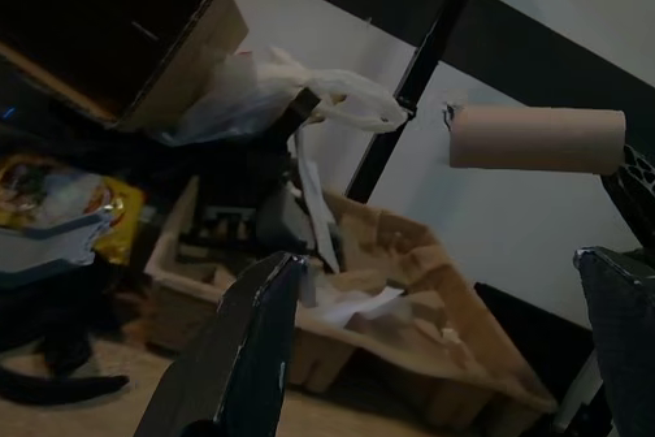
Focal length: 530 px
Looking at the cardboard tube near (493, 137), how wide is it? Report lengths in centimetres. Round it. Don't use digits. four centimetres
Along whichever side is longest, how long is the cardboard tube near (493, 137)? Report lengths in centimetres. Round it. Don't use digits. ten centimetres
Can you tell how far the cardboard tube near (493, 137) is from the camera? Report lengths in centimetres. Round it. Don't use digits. thirty-four centimetres
